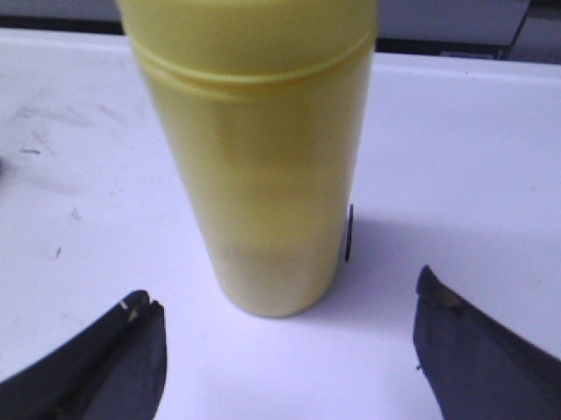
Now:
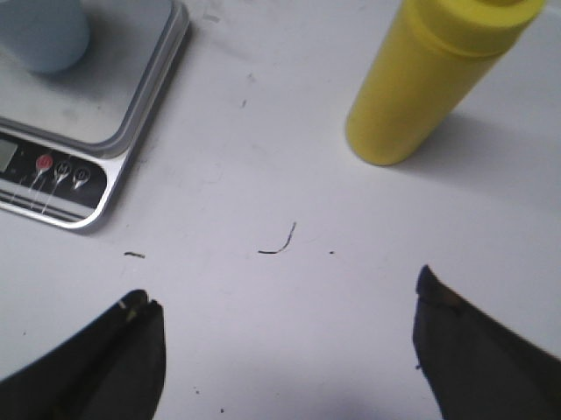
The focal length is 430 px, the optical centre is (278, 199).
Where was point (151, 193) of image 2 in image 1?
out of view
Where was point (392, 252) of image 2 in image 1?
out of view
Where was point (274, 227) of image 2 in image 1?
out of view
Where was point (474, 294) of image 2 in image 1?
out of view
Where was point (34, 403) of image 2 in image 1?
on the gripper
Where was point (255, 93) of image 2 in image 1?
[78, 239]
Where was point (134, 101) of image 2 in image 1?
out of view
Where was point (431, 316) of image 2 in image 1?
on the gripper
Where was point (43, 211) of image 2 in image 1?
out of view
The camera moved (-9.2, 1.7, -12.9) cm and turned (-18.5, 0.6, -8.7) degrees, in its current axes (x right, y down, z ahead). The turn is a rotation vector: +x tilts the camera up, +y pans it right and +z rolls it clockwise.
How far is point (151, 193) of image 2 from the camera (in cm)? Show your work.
Same point in image 1: out of view, so can't triangulate
Depth: about 33.2 cm
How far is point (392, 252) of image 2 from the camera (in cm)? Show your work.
Same point in image 1: out of view, so can't triangulate
Depth: about 33.2 cm
